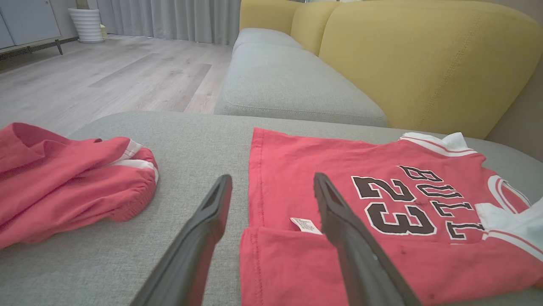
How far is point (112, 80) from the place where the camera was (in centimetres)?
153.2

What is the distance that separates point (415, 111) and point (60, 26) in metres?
3.563

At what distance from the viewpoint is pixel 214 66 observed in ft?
7.191

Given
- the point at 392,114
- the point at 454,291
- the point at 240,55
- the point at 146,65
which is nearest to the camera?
the point at 454,291

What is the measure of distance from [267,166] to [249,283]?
15.6cm

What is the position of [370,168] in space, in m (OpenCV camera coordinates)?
(0.149, 0.010, 0.312)

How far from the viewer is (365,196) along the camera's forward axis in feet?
0.872

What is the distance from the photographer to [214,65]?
2.220 metres

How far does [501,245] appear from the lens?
8.25 inches

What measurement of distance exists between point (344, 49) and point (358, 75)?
0.254 m

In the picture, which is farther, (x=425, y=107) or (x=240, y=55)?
(x=240, y=55)

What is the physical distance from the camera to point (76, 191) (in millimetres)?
181

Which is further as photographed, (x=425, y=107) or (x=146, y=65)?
(x=146, y=65)

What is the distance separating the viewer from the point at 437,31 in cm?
56.8

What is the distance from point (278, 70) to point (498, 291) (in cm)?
79.8

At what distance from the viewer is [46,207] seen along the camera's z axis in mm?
167

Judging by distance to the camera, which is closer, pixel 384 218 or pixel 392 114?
pixel 384 218

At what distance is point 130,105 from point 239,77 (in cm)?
89.3

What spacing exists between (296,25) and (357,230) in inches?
102.94

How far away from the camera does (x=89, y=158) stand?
19.9 cm

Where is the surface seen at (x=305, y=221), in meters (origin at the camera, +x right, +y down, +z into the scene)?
(0.036, 0.064, 0.223)

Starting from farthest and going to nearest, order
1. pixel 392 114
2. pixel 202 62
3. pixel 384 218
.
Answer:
pixel 202 62 > pixel 392 114 > pixel 384 218

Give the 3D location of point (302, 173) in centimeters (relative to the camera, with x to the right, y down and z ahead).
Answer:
(4.3, 1.5, 28.8)
